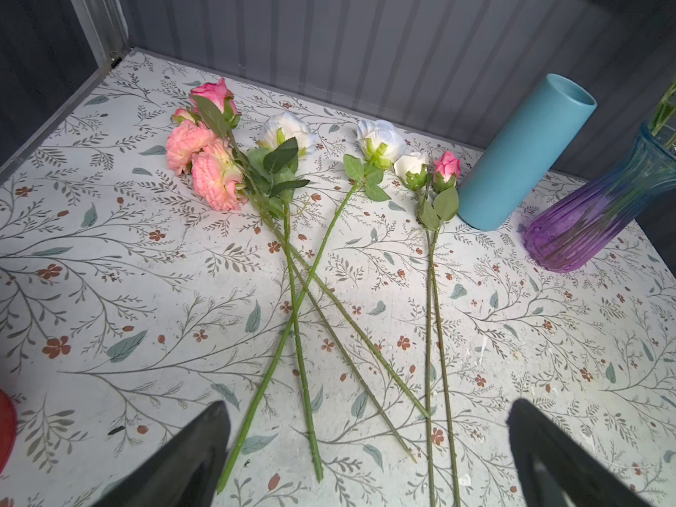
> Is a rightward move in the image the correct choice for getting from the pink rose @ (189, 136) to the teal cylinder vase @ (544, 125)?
yes
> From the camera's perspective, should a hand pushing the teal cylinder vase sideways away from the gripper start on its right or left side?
left
